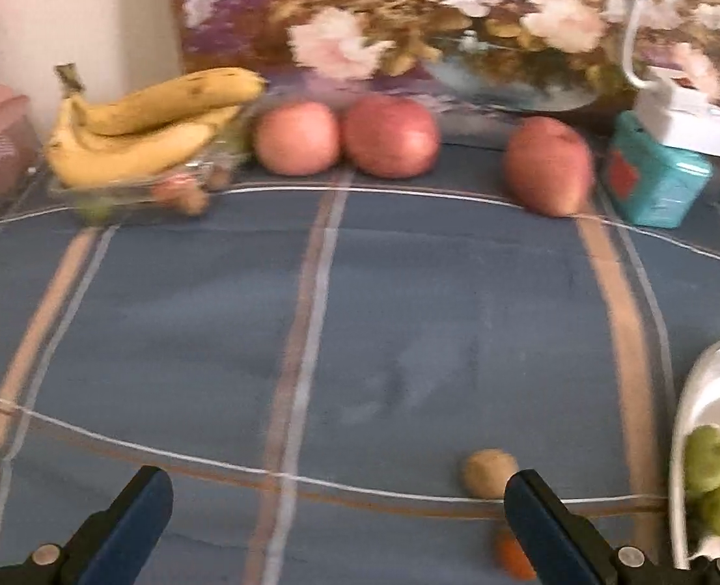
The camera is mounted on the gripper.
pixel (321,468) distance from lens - 19 cm.
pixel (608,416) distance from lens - 19 cm.
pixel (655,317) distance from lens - 23 cm.
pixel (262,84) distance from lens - 28 cm.
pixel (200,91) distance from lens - 27 cm.
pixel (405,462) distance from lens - 19 cm.
